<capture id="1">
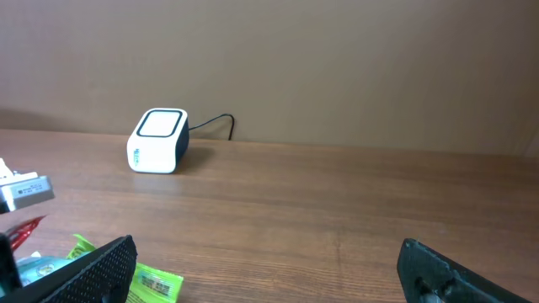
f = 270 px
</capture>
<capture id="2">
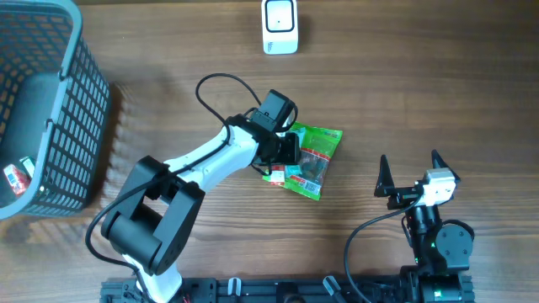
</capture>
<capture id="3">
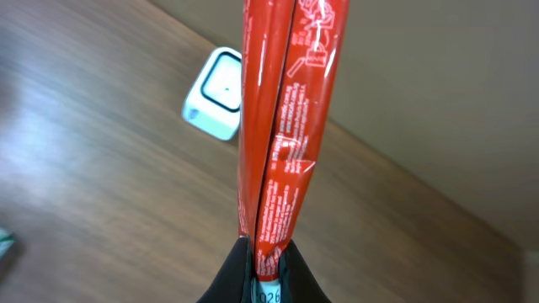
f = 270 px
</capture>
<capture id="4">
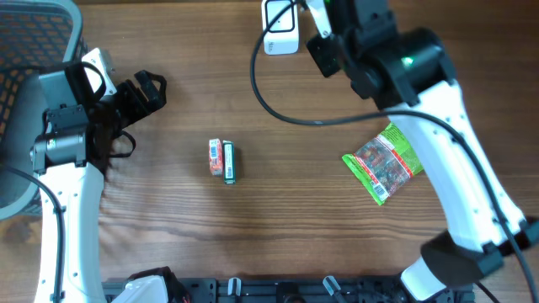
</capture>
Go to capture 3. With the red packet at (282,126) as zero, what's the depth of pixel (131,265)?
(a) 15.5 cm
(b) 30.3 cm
(b) 30.3 cm
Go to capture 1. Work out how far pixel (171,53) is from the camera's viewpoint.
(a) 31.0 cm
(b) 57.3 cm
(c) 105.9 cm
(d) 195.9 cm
(b) 57.3 cm
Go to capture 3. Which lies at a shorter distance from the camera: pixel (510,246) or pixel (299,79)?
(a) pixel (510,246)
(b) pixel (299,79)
(b) pixel (299,79)
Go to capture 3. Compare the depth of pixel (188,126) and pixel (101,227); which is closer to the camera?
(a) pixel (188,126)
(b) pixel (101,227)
(b) pixel (101,227)
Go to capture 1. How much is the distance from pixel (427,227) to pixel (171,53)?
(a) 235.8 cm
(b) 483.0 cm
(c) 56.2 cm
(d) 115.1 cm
(c) 56.2 cm
